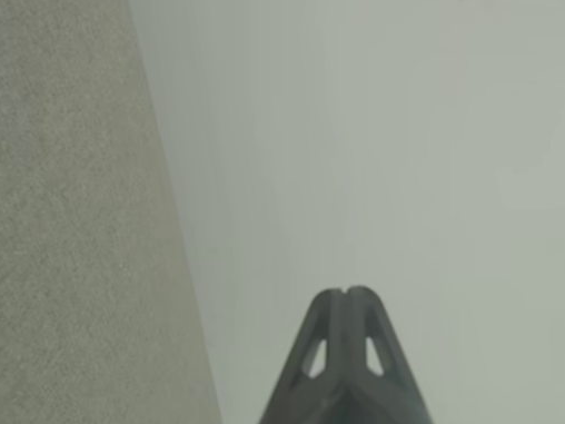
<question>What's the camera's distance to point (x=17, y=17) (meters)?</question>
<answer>0.229</answer>
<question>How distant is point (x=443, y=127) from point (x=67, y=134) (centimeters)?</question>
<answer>42.8</answer>
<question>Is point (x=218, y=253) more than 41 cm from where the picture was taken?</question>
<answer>yes</answer>
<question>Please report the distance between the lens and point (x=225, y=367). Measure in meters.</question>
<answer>0.804</answer>
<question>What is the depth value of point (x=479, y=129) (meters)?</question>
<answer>0.582</answer>
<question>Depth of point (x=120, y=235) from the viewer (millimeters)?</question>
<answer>303</answer>
